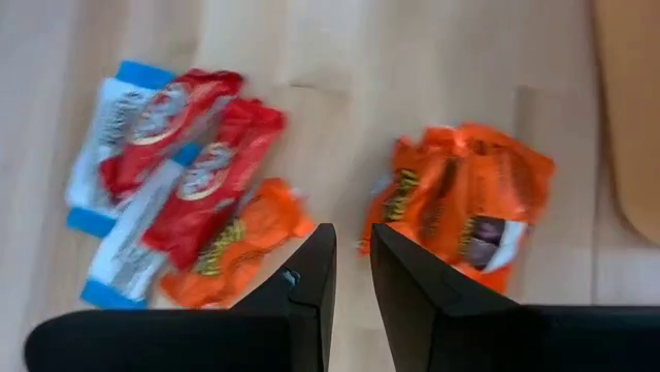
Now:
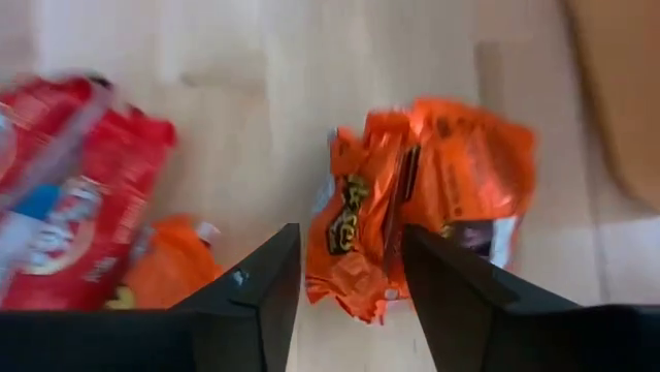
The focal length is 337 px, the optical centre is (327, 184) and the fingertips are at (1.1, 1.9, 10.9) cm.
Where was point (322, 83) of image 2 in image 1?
[393, 101]
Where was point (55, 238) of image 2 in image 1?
[198, 178]
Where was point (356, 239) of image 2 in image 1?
[403, 214]
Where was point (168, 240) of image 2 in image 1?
[268, 193]
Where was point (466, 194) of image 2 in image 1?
[489, 199]
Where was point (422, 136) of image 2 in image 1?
[462, 152]
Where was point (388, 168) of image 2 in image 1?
[433, 170]
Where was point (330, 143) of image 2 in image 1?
[393, 145]
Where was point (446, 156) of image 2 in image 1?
[478, 169]
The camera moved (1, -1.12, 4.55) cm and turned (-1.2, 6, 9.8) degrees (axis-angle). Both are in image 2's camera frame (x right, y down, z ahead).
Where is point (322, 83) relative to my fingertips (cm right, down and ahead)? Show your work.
In image 1: (393, 101)
Lens distortion: small
Corrected for the turn = (393, 101) rotated by (1.2, -6, -9.8) degrees = (342, 88)
Parallax in x = 342 − 322 = 20 px
Pixels from centre = 342 − 327 = 15 px
Depth = (focal length × move right − pixels from centre × move ahead) ÷ parallax = (337 × 1 − 15 × 4.55) ÷ 20 = (337 − 68.25) ÷ 20 = 268.75 ÷ 20 = 13.4 cm
Right of the camera = (x − centre x) × depth ÷ focal length = (322 − 327) × 13.4 ÷ 337 = -0.2 cm
Down from the camera = (y − centre y) × depth ÷ focal length = (83 − 184) × 13.4 ÷ 337 = -4.0 cm
Offset = (right, down, depth) − fingertips = (-0.2, -4.0, 13.4) − (1.1, 1.9, 10.9) = (-1.3, -5.9, 2.5) cm
Between the fingers? no
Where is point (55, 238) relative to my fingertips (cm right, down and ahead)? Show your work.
In image 1: (198, 178)
Lens distortion: small
Corrected for the turn = (198, 178) rotated by (1.2, -6, -9.8) degrees = (156, 197)
Parallax in x = 156 − 55 = 101 px
Pixels from centre = 156 − 327 = -171 px
Depth = (focal length × move right − pixels from centre × move ahead) ÷ parallax = (337 × 1 − (-171) × 4.55) ÷ 101 = (337 − (-778.05)) ÷ 101 = 1115.05 ÷ 101 = 11.0 cm
Right of the camera = (x − centre x) × depth ÷ focal length = (55 − 327) × 11.0 ÷ 337 = -8.9 cm
Down from the camera = (y − centre y) × depth ÷ focal length = (238 − 184) × 11.0 ÷ 337 = 1.8 cm
Offset = (right, down, depth) − fingertips = (-8.9, 1.8, 11.0) − (1.1, 1.9, 10.9) = (-10.0, -0.1, 0.1) cm
Between the fingers? no
